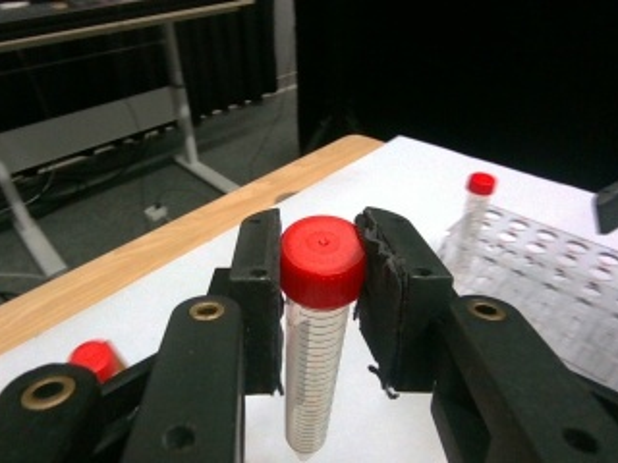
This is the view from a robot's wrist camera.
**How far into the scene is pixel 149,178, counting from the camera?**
1.918 m

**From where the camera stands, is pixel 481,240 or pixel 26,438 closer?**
pixel 26,438

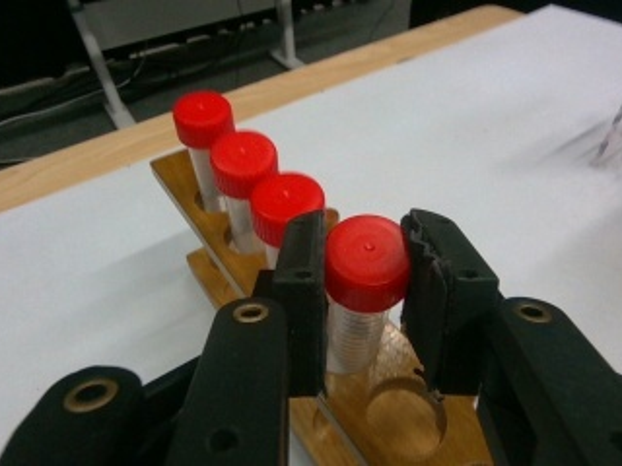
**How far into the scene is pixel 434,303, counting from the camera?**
0.076 m

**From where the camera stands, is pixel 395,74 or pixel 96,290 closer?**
pixel 96,290

